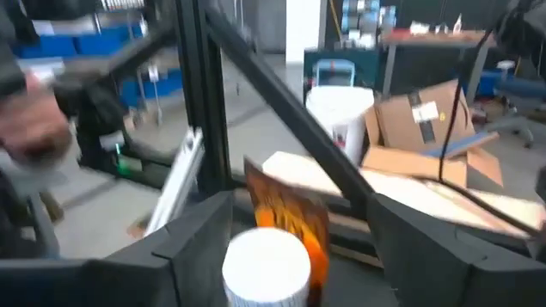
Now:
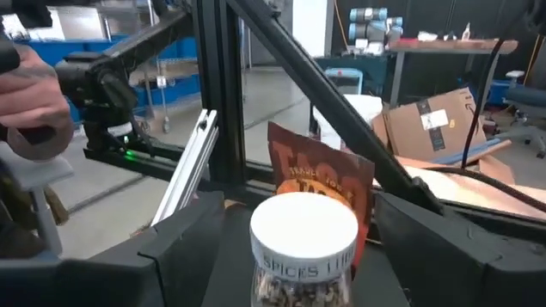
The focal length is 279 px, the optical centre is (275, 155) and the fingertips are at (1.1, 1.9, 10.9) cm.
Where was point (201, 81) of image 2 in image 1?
[186, 100]
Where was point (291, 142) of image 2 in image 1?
[264, 179]
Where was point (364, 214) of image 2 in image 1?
[324, 243]
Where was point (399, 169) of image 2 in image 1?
[368, 191]
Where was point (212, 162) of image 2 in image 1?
[200, 176]
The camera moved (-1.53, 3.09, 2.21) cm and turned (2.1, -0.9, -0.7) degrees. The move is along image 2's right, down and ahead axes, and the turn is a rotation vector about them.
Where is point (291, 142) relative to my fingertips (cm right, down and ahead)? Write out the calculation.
Match in image 1: (264, 179)
Lens distortion: small
Without the rotation = (264, 179) rotated by (-2.1, 0.9, 0.7) degrees = (268, 189)
Parallax in y = 189 - 142 = 47 px
Pixels from centre = 189 - 155 = 34 px
Depth = (focal length * move down - pixels from centre * move ahead) / parallax = (279 * 3.09 - 34 * 2.21) / 47 = (862.11 - 75.14) / 47 = 786.97 / 47 = 16.7 cm
Right of the camera = (x - centre x) * depth / focal length = (291 - 275) * 16.7 / 279 = 1.0 cm
Down from the camera = (y - centre y) * depth / focal length = (142 - 155) * 16.7 / 279 = -0.8 cm
Offset = (right, down, depth) - fingertips = (1.0, -0.8, 16.7) - (1.1, 1.9, 10.9) = (-0.1, -2.7, 5.8) cm
Between the fingers? no
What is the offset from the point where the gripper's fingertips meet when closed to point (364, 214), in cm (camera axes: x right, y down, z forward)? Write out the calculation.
Match in image 1: (324, 243)
Lens distortion: small
Without the rotation = (324, 243) rotated by (-2.1, 0.9, 0.7) degrees = (328, 255)
Parallax in y = 255 - 214 = 41 px
Pixels from centre = 255 - 155 = 100 px
Depth = (focal length * move down - pixels from centre * move ahead) / parallax = (279 * 3.09 - 100 * 2.21) / 41 = (862.11 - 221) / 41 = 641.11 / 41 = 15.6 cm
Right of the camera = (x - centre x) * depth / focal length = (364 - 275) * 15.6 / 279 = 5.0 cm
Down from the camera = (y - centre y) * depth / focal length = (214 - 155) * 15.6 / 279 = 3.3 cm
Offset = (right, down, depth) - fingertips = (5.0, 3.3, 15.6) - (1.1, 1.9, 10.9) = (3.9, 1.4, 4.7) cm
Between the fingers? no
